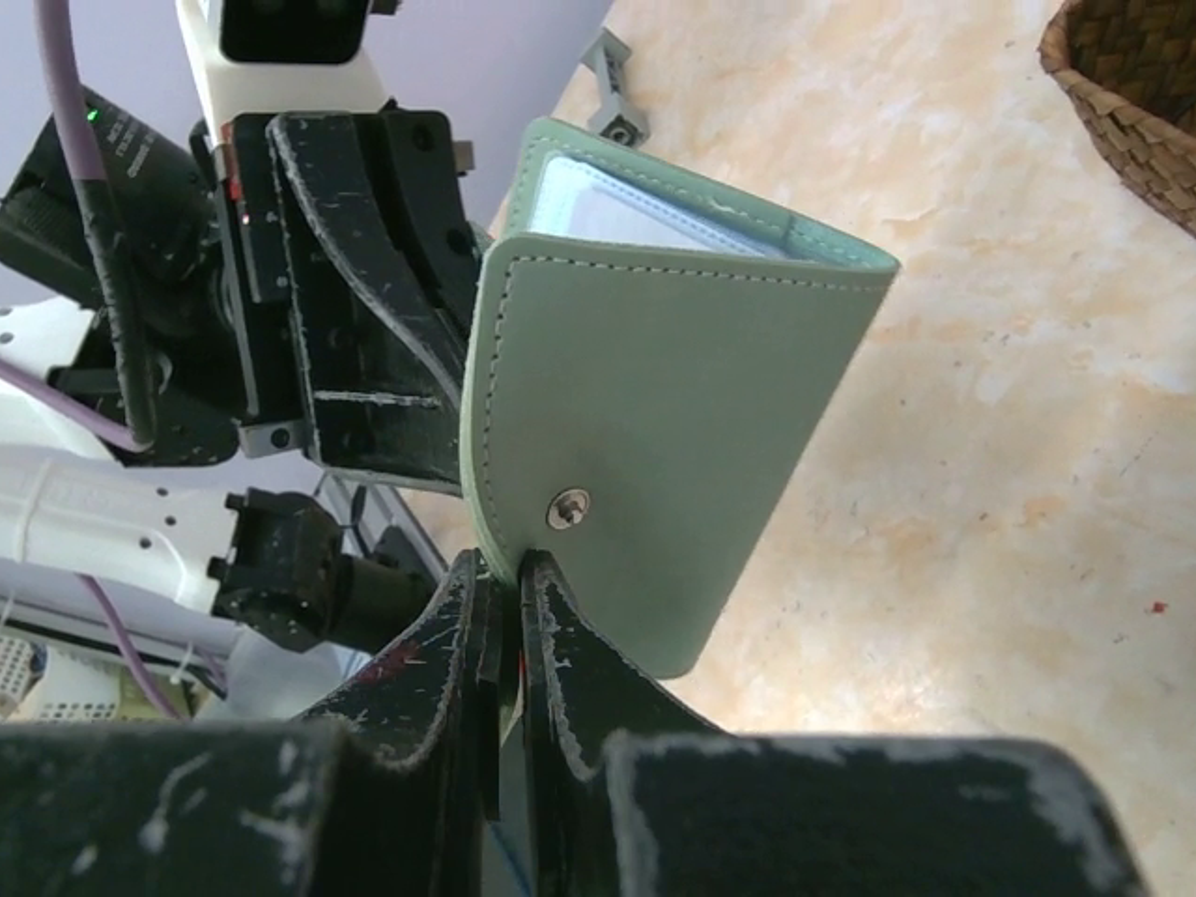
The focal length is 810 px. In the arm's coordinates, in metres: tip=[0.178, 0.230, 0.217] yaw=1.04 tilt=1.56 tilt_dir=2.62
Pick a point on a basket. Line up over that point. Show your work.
Basket: pixel (1140, 56)
Going straight down, the gripper lands at: (1013, 786)
Gap right in the image ≈ 0.141 m
Gap up in the image ≈ 0.196 m
Image right, in the arm's axes = (cos(yaw), sin(yaw)) = (cos(1.04), sin(1.04)) = (0.506, 0.862)
Image up, in the arm's axes = (-sin(yaw), cos(yaw)) = (-0.862, 0.506)
Move = gap right × image right + gap up × image up = 0.141 × (0.506, 0.862) + 0.196 × (-0.862, 0.506) = (-0.098, 0.221) m
Target = tip + move = (0.178, 0.230) + (-0.098, 0.221) = (0.080, 0.451) m
Distance to move = √((-0.098)² + 0.221²) = 0.242 m
Lined up to begin with (within 0.02 m)? 0.242 ≥ 0.02, so no
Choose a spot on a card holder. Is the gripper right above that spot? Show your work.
Card holder: pixel (679, 303)
Going straight down, the gripper lands at: (1013, 786)
Gap right in the image ≈ 0.054 m (measured parallel to the ground, though from here the point appears left of the landing spot)
Gap up in the image ≈ 0.015 m
Image right, in the arm's axes = (cos(yaw), sin(yaw)) = (cos(1.04), sin(1.04)) = (0.506, 0.862)
Image up, in the arm's axes = (-sin(yaw), cos(yaw)) = (-0.862, 0.506)
Move = gap right × image right + gap up × image up = 0.054 × (0.506, 0.862) + 0.015 × (-0.862, 0.506) = (0.014, 0.054) m
Target = tip + move = (0.178, 0.230) + (0.014, 0.054) = (0.192, 0.284) m
Distance to move = √(0.014² + 0.054²) = 0.056 m
Lined up (within 0.02 m)? 0.056 ≥ 0.02, so no
